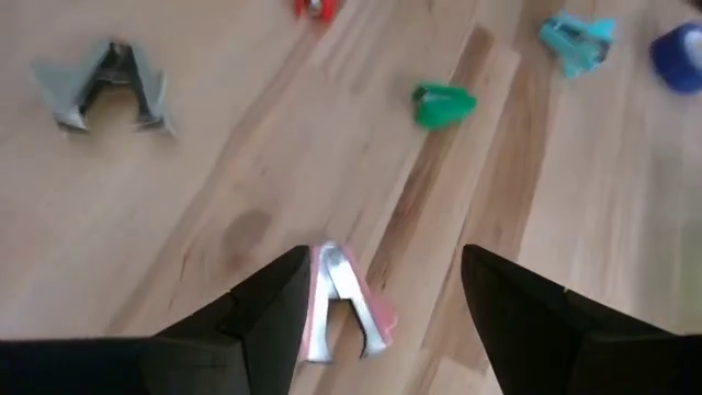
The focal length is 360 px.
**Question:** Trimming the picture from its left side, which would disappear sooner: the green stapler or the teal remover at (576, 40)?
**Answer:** the green stapler

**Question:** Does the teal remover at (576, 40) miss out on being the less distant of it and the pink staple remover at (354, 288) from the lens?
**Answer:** yes

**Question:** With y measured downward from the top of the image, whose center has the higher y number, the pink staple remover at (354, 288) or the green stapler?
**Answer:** the pink staple remover

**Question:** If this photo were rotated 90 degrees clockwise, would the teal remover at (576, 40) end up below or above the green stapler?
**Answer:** below

